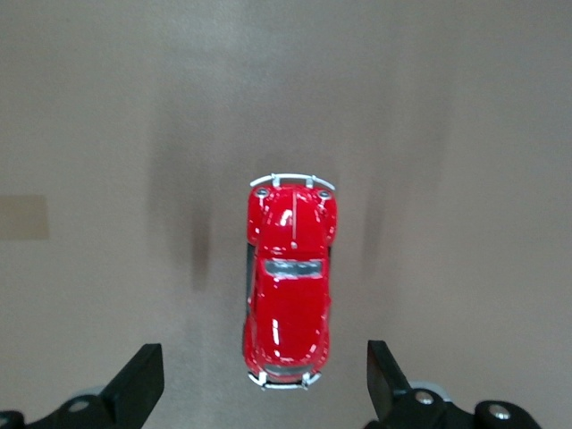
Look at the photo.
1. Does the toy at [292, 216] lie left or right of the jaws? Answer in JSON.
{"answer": "right"}
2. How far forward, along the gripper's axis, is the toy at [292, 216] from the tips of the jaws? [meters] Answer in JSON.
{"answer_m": 0.005}
